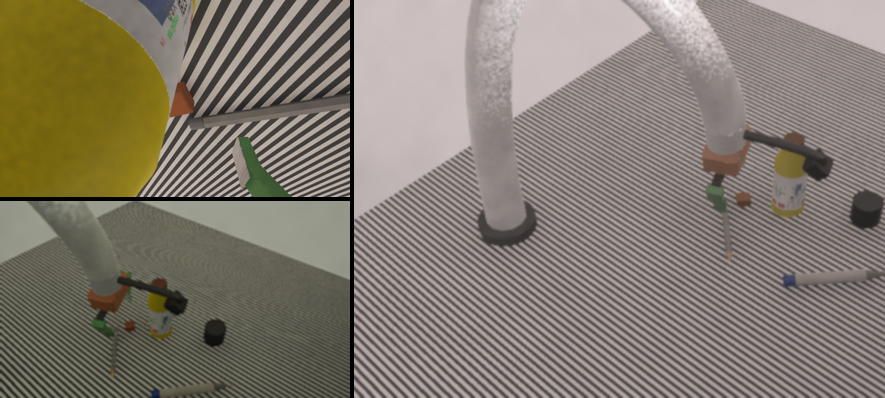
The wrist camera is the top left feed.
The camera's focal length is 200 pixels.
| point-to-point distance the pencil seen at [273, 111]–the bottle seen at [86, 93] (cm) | 14 |
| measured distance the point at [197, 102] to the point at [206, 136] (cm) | 4 |
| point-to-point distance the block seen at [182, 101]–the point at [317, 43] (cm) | 9 |
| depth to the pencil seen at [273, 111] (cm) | 14 |
